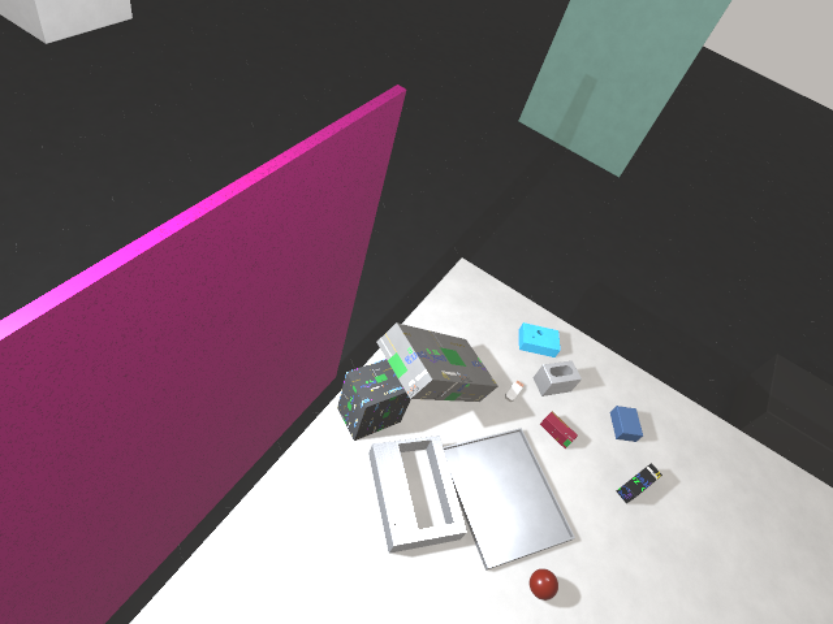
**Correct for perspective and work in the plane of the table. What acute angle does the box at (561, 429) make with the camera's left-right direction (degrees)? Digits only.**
46

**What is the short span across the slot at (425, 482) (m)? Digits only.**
0.054

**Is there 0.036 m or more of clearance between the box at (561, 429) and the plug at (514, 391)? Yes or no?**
yes

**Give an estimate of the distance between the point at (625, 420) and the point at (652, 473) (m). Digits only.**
0.100

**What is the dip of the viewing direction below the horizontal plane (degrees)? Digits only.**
49

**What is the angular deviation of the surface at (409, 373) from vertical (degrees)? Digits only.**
36

